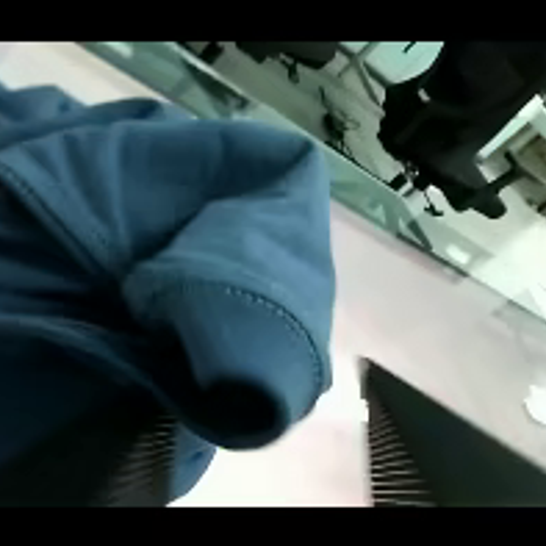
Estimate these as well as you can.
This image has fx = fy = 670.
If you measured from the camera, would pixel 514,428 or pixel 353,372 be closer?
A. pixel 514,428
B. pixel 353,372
B. pixel 353,372
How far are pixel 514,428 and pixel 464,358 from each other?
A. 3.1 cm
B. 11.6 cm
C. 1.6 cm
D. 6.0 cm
D. 6.0 cm
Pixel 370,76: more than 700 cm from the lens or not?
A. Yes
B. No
B. No
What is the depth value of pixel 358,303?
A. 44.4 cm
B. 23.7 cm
A. 44.4 cm
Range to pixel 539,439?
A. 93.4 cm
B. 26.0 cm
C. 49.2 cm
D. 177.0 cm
C. 49.2 cm
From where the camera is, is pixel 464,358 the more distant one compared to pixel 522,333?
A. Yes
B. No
B. No
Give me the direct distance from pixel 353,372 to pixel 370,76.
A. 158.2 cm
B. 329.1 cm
B. 329.1 cm
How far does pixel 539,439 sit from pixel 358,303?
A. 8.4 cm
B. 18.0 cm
B. 18.0 cm
